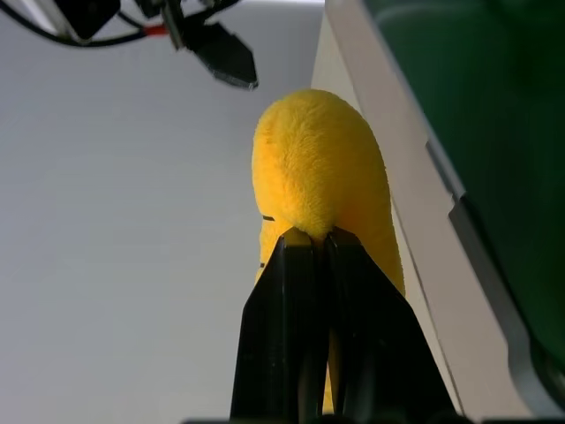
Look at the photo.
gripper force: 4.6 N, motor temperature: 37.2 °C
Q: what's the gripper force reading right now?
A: the gripper force is 4.6 N.
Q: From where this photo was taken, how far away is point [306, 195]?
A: Looks like 3.5 inches.
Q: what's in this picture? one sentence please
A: a robot gripper with black fingers is holding a fuzzy yellow plush object, with a plain grey surface on one side and something green with a pale edge on the other.
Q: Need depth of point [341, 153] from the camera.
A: Point [341, 153] sits about 3.6 inches away.
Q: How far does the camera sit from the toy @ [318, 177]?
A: Close to 3.5 inches.
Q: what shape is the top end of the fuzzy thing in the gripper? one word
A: rounded
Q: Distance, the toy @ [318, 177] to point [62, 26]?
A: Around 8.1 inches.
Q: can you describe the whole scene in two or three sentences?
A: black gripper fingers are pinching a soft, fuzzy yellow object in the middle of the view. to the left is a plain grey surface, with a black part and some dark cable with a bit of red near the top. on the right there's a dark green area bordered by a pale edge.
